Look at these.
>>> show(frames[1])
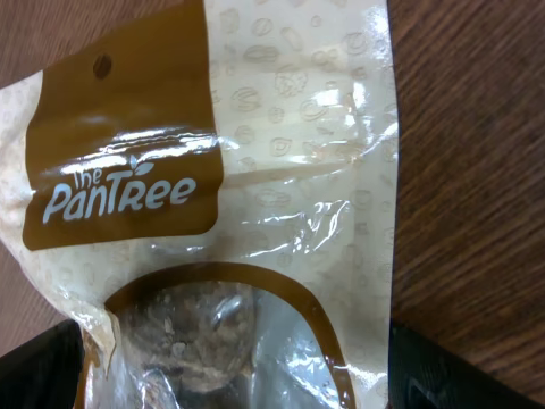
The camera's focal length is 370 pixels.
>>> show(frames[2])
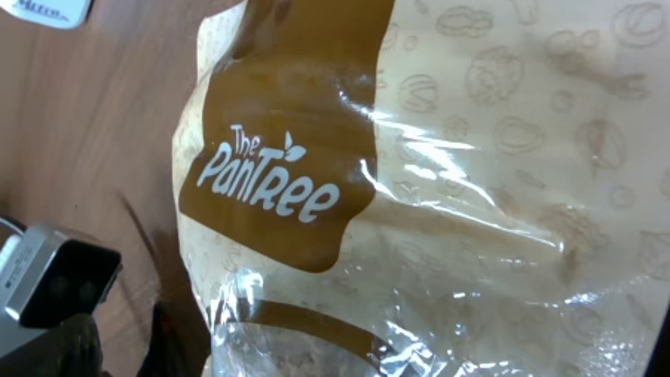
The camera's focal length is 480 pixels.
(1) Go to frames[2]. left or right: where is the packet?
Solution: Right.
